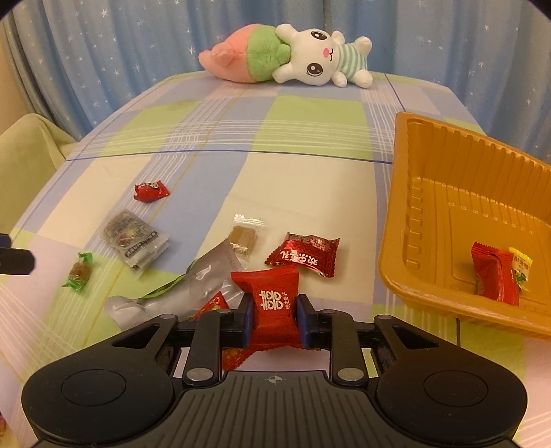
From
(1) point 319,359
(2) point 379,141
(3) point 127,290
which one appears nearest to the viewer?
(1) point 319,359

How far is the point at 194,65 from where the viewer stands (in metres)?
0.64

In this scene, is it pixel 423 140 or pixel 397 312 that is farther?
pixel 423 140

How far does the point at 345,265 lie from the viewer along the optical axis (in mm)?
193

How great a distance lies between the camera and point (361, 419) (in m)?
0.04

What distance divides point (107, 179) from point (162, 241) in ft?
0.65

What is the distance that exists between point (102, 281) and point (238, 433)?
0.23 meters

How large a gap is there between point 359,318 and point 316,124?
26.6 centimetres

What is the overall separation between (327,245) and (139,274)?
163 millimetres

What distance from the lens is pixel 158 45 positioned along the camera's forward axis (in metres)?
0.59

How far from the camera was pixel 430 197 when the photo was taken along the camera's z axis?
0.23 m

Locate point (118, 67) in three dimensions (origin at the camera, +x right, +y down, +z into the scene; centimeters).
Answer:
(-56.3, -61.9, 65.3)

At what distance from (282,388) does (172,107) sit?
52.9cm

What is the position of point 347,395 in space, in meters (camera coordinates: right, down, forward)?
(0.016, 0.035, 0.049)

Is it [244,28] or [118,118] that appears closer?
[244,28]

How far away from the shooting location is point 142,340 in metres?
0.07

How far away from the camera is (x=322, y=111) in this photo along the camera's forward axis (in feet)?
1.15

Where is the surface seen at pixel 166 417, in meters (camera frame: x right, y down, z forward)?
(-0.022, 0.037, 0.041)

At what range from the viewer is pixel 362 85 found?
405mm

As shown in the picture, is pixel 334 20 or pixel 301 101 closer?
pixel 301 101

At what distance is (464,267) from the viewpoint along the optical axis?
0.575 ft

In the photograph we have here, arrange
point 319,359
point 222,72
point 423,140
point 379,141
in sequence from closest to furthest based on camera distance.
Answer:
point 319,359
point 423,140
point 379,141
point 222,72

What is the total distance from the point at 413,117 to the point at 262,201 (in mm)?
178
